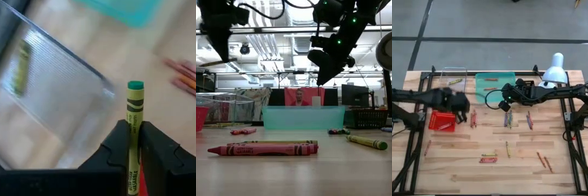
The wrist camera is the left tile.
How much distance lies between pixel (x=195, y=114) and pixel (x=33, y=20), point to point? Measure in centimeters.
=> 30.8 cm.
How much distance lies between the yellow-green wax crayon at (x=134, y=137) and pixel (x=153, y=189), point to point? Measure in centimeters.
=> 2.6 cm.
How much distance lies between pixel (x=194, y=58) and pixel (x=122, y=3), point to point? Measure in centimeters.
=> 13.6 cm.
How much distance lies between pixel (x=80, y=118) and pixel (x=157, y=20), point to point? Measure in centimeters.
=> 19.0 cm.
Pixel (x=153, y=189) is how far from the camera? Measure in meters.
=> 0.072 m.
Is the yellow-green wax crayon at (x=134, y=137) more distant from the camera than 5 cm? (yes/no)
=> Yes.
